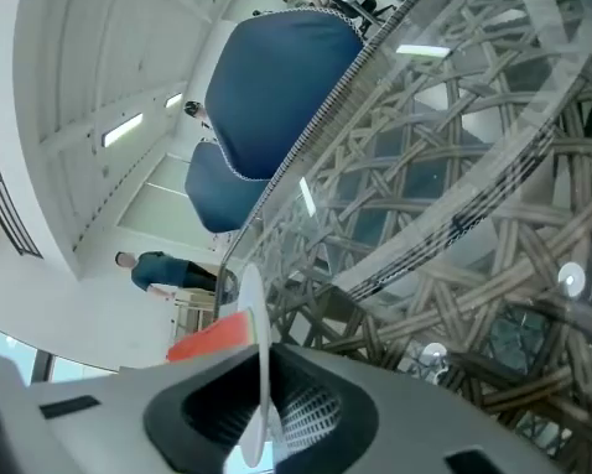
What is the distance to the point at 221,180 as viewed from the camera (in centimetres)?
67.4

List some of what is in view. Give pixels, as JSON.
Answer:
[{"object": "slice", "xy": [208, 339]}, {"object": "plate", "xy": [255, 316]}]

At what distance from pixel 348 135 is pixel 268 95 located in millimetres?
343

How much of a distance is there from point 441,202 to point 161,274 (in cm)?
262.9

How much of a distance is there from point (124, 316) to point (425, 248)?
3.29 m

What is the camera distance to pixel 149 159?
396.2 centimetres

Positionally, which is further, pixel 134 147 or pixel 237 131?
pixel 134 147

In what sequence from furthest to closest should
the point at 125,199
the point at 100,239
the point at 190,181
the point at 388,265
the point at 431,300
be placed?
the point at 125,199, the point at 100,239, the point at 190,181, the point at 388,265, the point at 431,300

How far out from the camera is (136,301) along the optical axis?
2111 mm

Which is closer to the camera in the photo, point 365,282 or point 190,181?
point 365,282

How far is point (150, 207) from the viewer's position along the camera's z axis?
132.60 inches

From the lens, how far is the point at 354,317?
0.10 metres

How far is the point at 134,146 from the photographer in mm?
3039

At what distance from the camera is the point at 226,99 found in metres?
0.40

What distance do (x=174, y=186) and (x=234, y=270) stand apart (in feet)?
16.41

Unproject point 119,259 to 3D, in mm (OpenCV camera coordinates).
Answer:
(-2253, 240, 1768)

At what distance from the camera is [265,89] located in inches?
14.49

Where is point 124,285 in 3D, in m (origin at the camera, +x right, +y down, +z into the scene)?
(-2.652, 0.706, 2.126)
